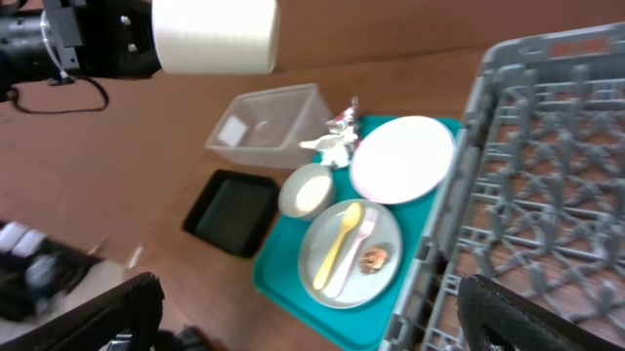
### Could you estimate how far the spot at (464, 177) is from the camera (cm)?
42.9

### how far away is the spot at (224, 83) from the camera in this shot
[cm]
107.7

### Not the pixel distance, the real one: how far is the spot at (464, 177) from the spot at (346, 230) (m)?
0.213

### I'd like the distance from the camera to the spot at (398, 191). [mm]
541

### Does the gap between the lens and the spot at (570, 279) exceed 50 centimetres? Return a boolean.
false

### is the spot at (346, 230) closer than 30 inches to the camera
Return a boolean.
true

